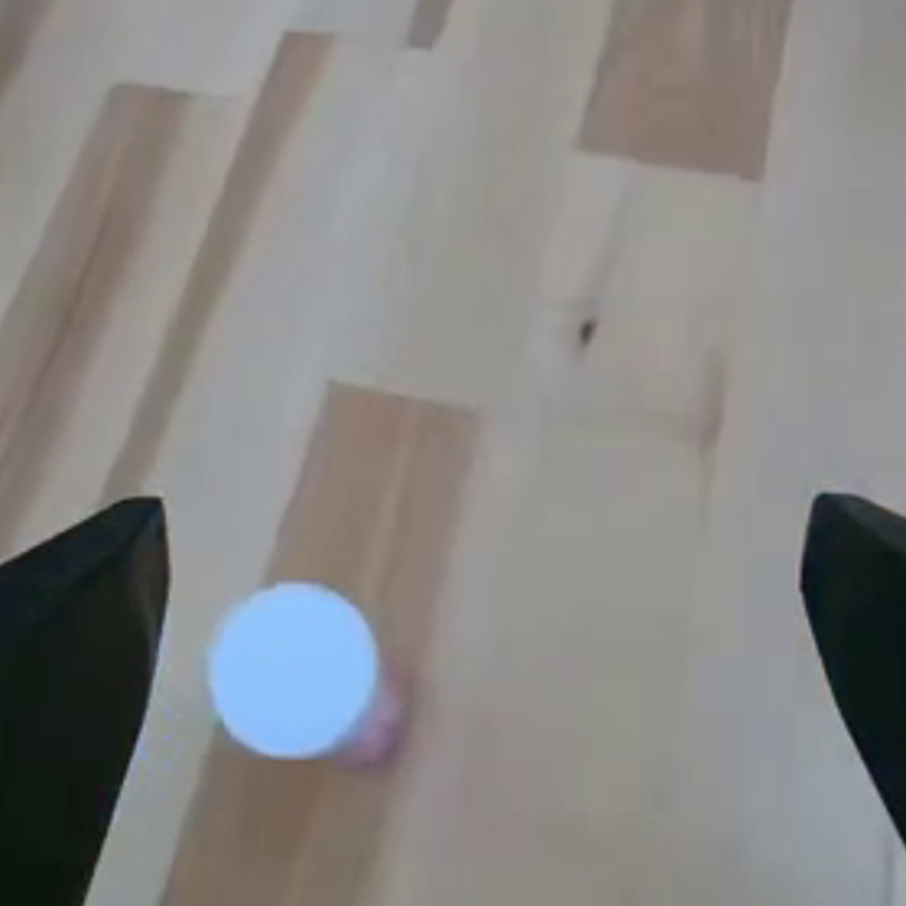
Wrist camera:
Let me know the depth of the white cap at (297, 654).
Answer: 16.5 cm from the camera.
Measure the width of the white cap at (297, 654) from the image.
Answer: About 2.7 cm across.
